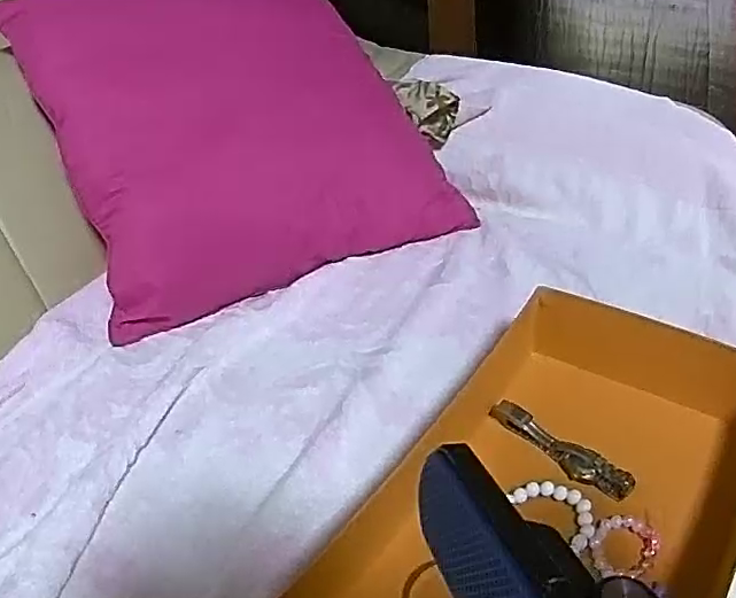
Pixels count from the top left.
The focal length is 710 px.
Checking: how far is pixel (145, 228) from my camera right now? 0.573 m
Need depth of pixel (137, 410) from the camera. 0.510 m
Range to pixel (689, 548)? 0.382 m
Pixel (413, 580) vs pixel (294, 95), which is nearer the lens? pixel (413, 580)
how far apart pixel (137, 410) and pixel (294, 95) 0.340 m
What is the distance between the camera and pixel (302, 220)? 0.636 m
